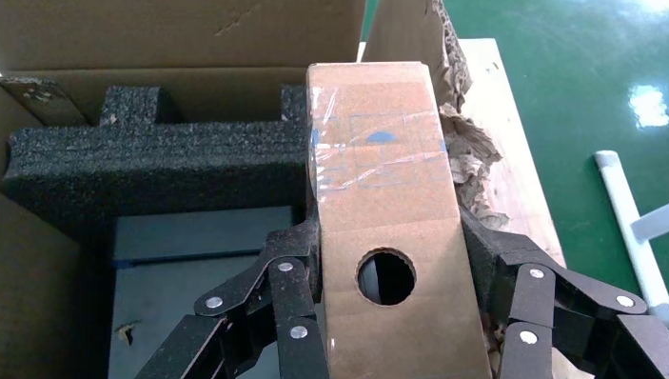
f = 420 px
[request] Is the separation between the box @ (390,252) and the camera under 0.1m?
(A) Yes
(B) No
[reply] B
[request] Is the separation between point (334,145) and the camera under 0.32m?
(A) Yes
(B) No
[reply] A
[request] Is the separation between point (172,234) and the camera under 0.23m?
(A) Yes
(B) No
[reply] B
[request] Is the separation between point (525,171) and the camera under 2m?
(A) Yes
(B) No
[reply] A
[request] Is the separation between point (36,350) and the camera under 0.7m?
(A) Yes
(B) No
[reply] A
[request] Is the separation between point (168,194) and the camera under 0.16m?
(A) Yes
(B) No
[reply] B
